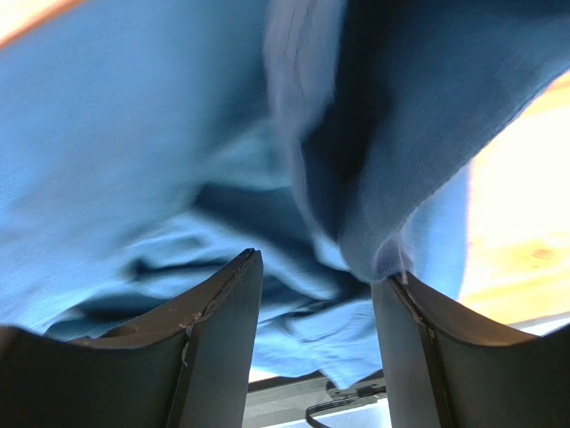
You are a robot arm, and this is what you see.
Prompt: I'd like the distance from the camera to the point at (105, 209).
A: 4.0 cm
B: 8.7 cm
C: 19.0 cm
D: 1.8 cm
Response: C

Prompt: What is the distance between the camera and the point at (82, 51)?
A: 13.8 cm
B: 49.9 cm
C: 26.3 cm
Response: A

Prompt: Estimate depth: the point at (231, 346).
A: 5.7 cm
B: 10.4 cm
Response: B

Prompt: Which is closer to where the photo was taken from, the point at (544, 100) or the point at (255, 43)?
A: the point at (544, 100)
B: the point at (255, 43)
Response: B

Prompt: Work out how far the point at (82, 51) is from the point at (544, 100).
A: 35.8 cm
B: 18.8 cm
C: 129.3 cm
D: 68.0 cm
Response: B

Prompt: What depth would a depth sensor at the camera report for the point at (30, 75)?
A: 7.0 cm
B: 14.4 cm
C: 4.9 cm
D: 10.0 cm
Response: B

